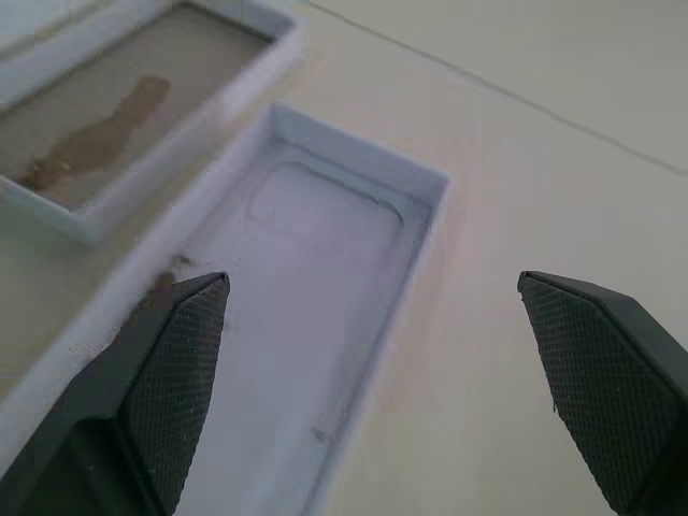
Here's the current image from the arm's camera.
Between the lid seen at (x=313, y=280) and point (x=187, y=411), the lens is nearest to point (x=187, y=411).
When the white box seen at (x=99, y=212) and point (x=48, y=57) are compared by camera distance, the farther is point (x=48, y=57).
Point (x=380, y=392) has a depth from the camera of 167 mm.
